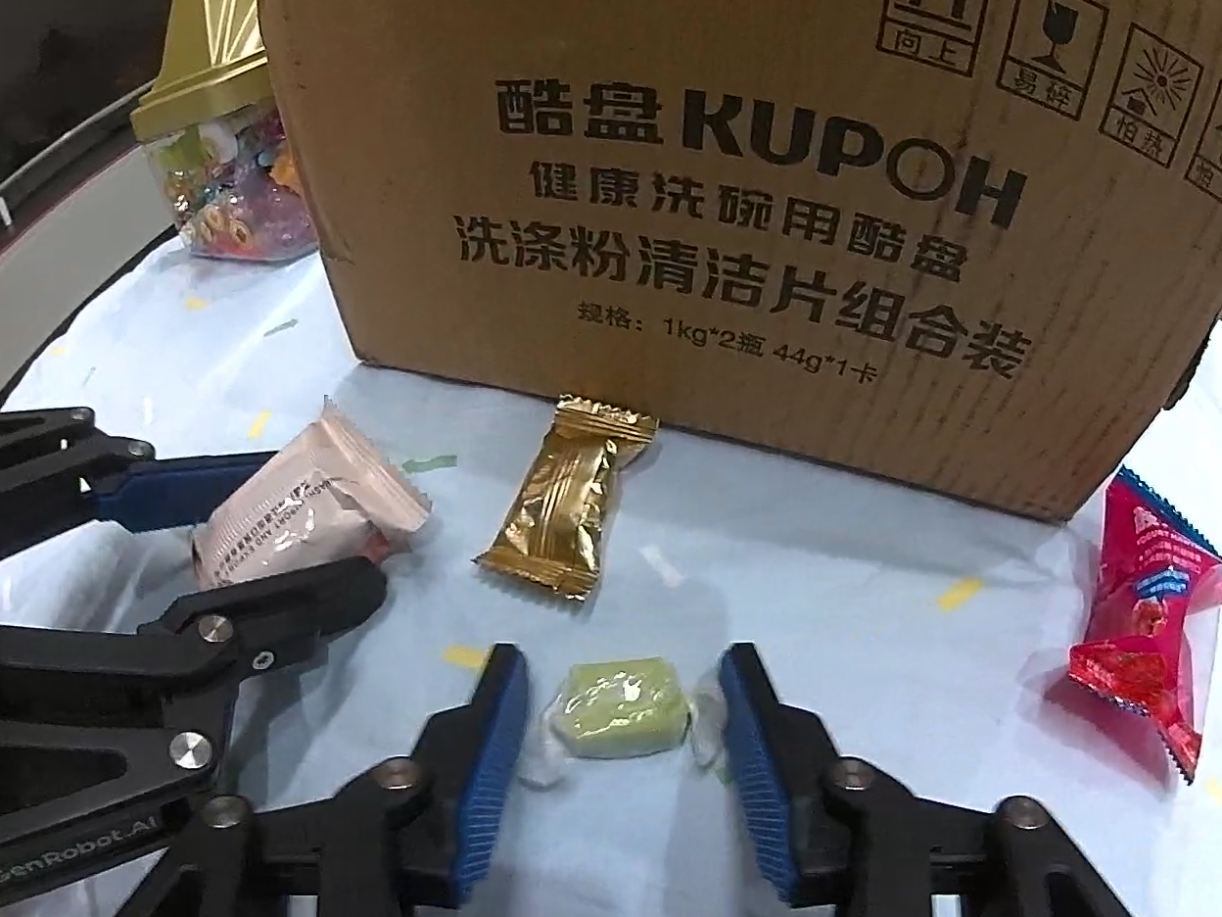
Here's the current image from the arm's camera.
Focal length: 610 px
In image coordinates where y increases downward, which object has the bigger y value: the gold packet at <566, 509> or the green wrapped candy at <622, 707>?
The green wrapped candy.
A curtain is lowered over the photo from its top edge. Which of the green wrapped candy at <622, 707> or the gold packet at <566, 509> gets covered first?
The gold packet.
